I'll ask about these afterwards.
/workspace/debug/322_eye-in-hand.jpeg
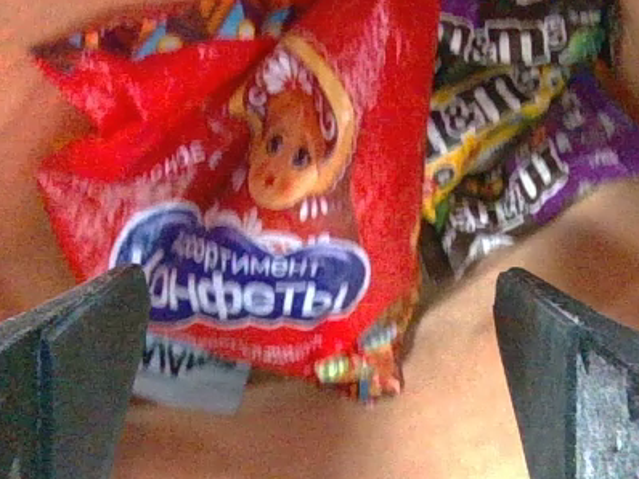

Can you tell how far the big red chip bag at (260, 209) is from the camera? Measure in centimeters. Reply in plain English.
The big red chip bag at (260, 209) sits about 24.3 centimetres away.
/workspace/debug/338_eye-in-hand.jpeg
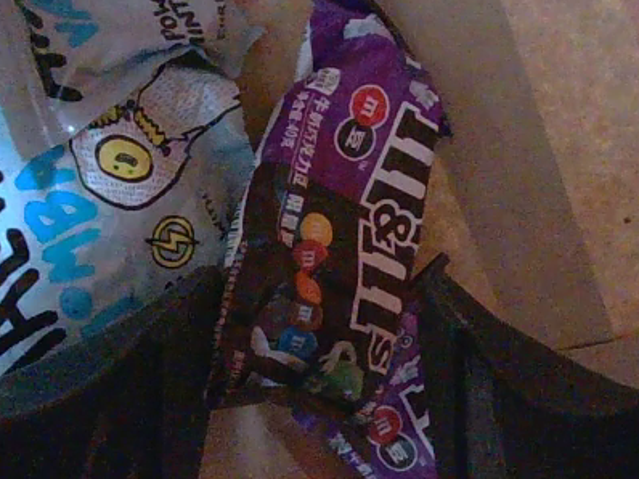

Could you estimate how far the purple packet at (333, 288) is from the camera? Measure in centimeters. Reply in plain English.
Roughly 13.9 centimetres.
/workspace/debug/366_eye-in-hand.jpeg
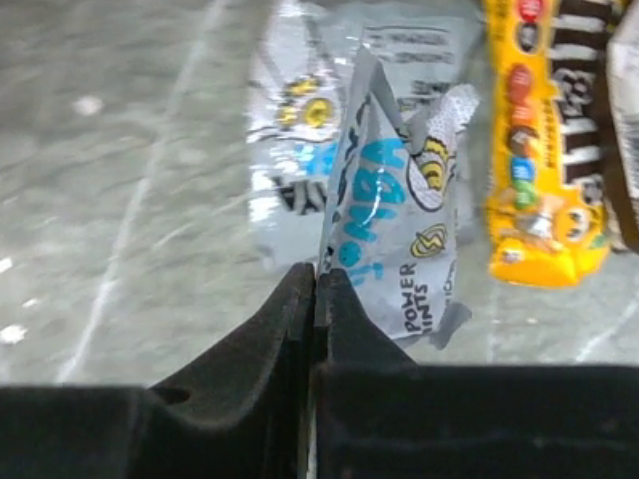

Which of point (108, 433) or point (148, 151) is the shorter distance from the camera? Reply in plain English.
That's point (108, 433).
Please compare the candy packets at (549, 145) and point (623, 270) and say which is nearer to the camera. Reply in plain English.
The candy packets at (549, 145) is closest.
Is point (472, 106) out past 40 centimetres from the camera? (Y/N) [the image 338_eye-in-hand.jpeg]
N
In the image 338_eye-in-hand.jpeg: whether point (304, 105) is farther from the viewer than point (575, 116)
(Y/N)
N
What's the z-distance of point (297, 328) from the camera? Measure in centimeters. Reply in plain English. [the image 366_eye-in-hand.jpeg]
10.4 centimetres or so.
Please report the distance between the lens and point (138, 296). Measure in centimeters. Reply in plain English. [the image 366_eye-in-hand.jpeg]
It's 25.1 centimetres away.
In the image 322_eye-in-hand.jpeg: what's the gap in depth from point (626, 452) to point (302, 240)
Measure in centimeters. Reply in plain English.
Depth difference is 16.3 centimetres.
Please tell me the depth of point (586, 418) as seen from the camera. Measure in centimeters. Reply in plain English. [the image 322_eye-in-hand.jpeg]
The camera is 9.4 centimetres from point (586, 418).
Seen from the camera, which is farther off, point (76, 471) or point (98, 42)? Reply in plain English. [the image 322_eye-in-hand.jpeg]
Point (98, 42), by depth.
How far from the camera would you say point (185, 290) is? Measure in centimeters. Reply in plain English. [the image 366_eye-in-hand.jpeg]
The depth is 25.4 centimetres.
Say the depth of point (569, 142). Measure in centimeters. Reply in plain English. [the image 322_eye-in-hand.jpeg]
I'd say 27.7 centimetres.
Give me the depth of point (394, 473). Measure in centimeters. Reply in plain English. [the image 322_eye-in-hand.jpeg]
Roughly 27.6 centimetres from the viewpoint.
